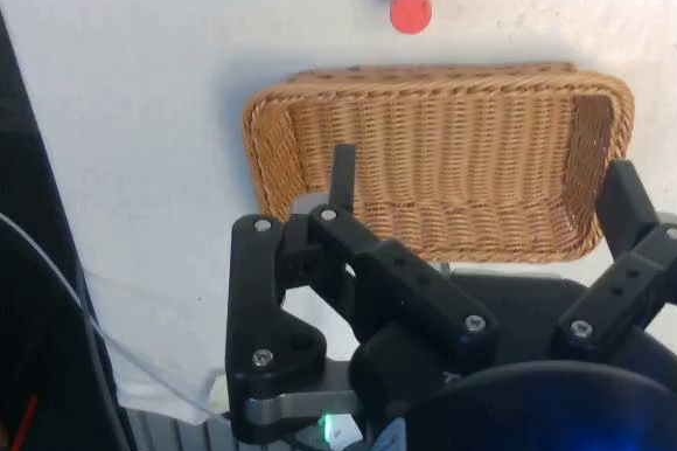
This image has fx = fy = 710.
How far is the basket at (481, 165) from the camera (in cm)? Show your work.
Physical size ~ 17.7 cm
Edge pixels: (438, 67), (438, 261)
Apparent size = 261 - 67 = 194 px
Depth = focal length * physical size / apparent size = 710 * 17.7 / 194 = 64.8 cm
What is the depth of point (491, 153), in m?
0.625
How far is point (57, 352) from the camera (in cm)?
157.0
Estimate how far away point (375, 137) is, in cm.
61.0
